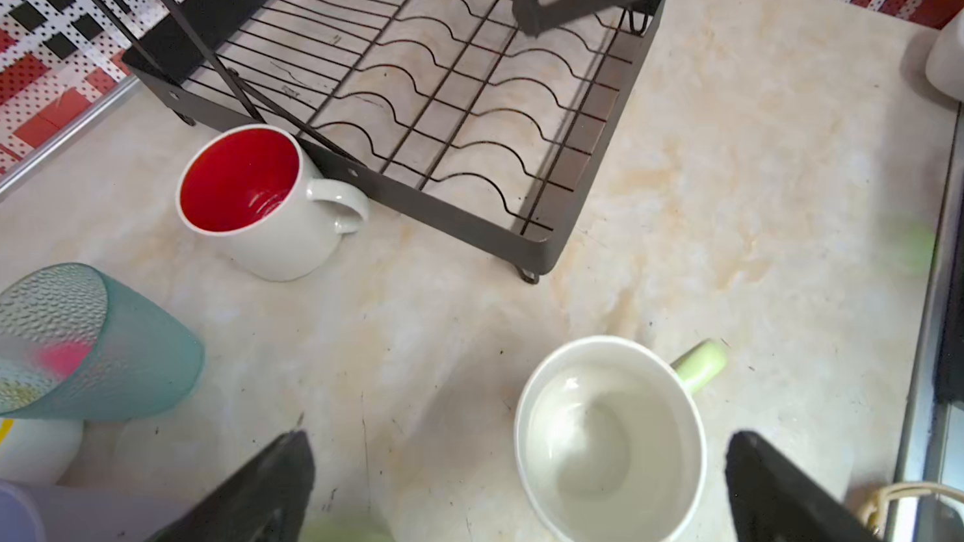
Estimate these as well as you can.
### Quick one: lateral offset from the jaws to the white red-lined mug near column 253, row 197? Answer in a sentence.
Centering the tool tip on the white red-lined mug near column 253, row 197 calls for a sideways translation of 0.205 metres left.

### In gripper-forward terms, how far away is the white red-lined mug near column 253, row 197 from the tips? Answer in a sentence.
The remaining forward travel before the fingers are even with the white red-lined mug near column 253, row 197 is 0.249 metres.

